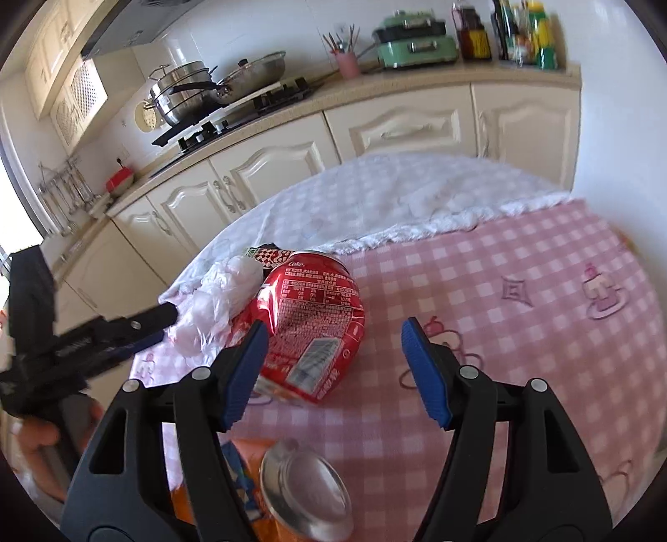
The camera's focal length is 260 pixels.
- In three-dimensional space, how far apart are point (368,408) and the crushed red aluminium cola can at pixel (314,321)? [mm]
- around 67 mm
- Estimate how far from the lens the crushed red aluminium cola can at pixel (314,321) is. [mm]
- around 160 mm
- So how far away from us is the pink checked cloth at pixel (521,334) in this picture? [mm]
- around 136 mm
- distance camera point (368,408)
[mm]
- around 142 mm
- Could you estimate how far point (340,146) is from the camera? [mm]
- around 680 mm
